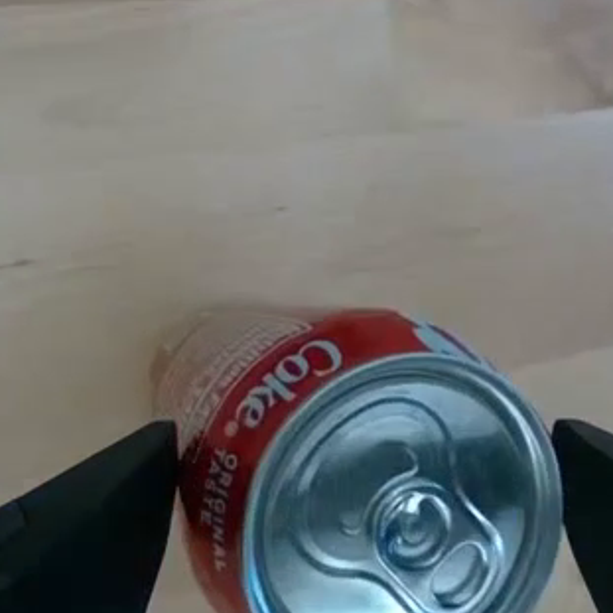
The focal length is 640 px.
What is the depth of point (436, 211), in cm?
23.3
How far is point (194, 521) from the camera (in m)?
0.100
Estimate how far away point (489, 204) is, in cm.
23.9
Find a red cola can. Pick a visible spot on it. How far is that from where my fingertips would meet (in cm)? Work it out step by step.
Where the fingertips would meet: at (356, 447), depth ~ 11.0 cm
Red cola can: at (367, 487), depth ~ 9.3 cm
Forward = object depth - fingertip depth = 9.3 - 11.0 = -1.7 cm
Right of the fingertips ~ 0.0 cm
Down from the fingertips ~ 0.3 cm
Total distance = sqrt(forward**2 + right**2 + down**2) = sqrt((-1.7)**2 + 0.0**2 + 0.3**2) = 1.7 cm
